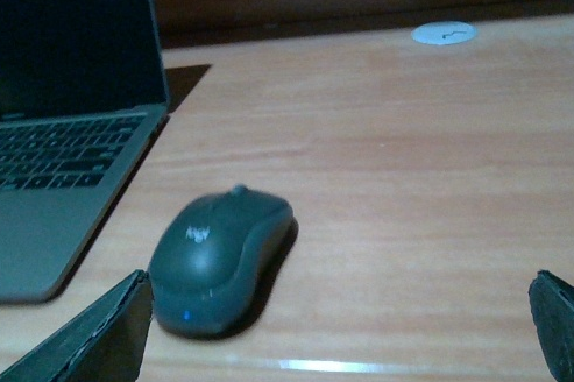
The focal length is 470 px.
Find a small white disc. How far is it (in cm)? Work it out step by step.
Position in the image: (445, 34)
Edges: (411, 33), (476, 33)
Size in the image = 476 - 411 = 65 px
Physical size ≈ 7.0 cm
Distance = focal length * physical size / size in the image = 470 * 7.0 / 65 = 50.6 cm
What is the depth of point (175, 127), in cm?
41.9
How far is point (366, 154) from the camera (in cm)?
34.3
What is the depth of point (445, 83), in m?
0.417
